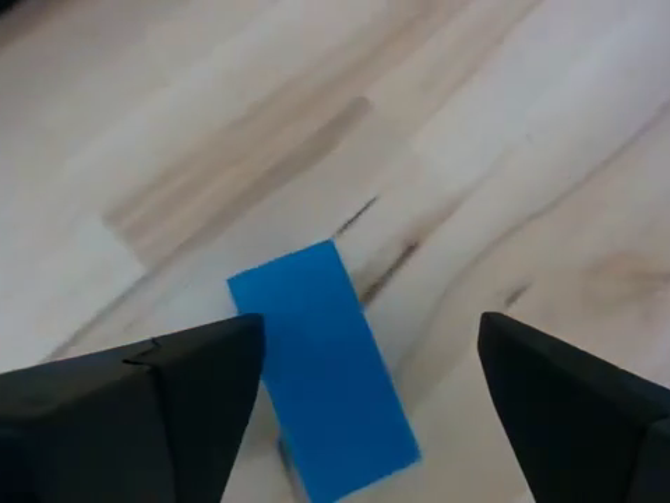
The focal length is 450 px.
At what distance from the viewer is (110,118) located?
14.4 centimetres

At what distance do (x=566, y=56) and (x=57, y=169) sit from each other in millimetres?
181

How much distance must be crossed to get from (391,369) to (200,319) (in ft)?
0.202

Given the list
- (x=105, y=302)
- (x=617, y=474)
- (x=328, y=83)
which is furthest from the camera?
(x=328, y=83)

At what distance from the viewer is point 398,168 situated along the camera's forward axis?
0.154 metres

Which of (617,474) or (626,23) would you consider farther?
(626,23)

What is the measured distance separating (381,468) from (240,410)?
42 mm

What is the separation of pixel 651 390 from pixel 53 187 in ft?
0.515

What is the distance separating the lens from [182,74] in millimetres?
149

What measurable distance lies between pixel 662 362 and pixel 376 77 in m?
0.139

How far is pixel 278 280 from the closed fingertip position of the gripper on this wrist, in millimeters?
27

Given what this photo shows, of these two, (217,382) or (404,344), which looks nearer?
(217,382)

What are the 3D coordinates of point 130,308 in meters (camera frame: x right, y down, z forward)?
(-0.062, 0.017, 0.135)

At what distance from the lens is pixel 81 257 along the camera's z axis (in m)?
0.136

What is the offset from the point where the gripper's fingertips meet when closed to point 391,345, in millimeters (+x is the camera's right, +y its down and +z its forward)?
(9, 10, 34)

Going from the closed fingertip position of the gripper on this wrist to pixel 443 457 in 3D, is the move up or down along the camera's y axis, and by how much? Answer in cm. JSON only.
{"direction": "down", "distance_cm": 4.4}

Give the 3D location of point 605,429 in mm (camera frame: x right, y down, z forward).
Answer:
(39, 26, 65)

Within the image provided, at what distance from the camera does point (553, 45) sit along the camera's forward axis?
0.169 meters

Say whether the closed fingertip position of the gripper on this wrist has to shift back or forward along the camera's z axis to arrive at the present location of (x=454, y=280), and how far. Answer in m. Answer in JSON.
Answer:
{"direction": "forward", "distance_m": 0.040}

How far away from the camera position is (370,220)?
149 mm

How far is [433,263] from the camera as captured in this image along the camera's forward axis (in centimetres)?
15.0

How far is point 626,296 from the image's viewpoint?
157mm

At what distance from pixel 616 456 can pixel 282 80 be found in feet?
0.451

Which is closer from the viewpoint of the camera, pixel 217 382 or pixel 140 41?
pixel 217 382

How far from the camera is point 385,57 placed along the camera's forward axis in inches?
6.28

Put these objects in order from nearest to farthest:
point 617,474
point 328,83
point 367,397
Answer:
point 617,474
point 367,397
point 328,83

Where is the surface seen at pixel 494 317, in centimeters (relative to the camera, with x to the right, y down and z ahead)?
(3.6, 1.5, 10.2)
